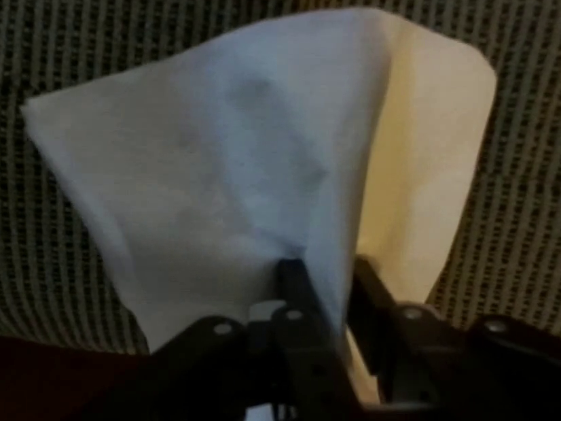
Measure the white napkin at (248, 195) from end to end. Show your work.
Real span ≈ 13.6 cm
Edges: (98, 246), (487, 115)
Apparent span = √((487 − 98)² + (246 − 115)²) = 410 px
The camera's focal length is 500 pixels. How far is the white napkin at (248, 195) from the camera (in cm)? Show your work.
Distance = focal length × real span / apparent span = 500 × 13.6 / 410 = 16.6 cm
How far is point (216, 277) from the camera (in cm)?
16.8
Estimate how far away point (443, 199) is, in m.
0.170
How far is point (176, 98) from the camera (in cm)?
15.5
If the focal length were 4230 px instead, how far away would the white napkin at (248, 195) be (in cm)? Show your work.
Distance = focal length × real span / apparent span = 4230 × 13.6 / 410 = 140.3 cm
